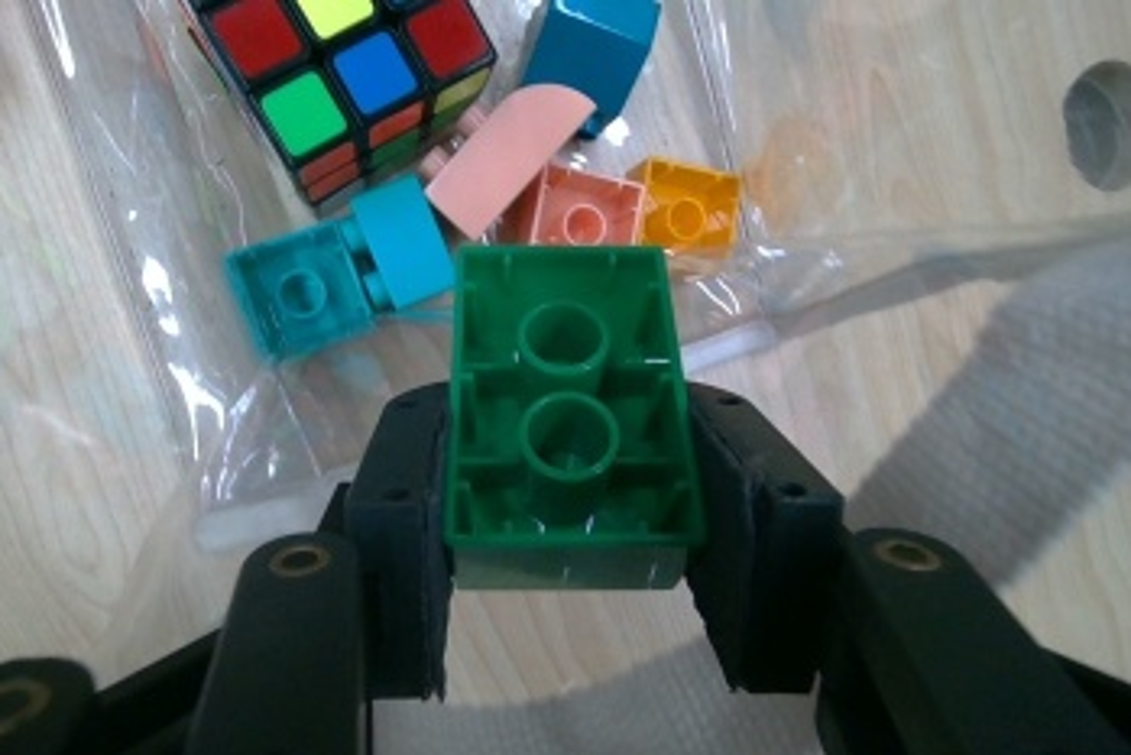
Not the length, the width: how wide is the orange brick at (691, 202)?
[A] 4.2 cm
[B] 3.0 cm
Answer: B
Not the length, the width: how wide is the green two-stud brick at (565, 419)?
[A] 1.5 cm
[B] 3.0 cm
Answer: B
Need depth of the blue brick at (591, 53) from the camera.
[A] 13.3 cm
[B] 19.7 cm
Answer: B
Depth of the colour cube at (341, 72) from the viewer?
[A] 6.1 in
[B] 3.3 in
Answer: A
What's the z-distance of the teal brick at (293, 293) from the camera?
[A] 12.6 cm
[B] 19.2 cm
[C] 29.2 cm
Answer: B
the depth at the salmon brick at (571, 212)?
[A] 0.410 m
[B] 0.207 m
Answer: B
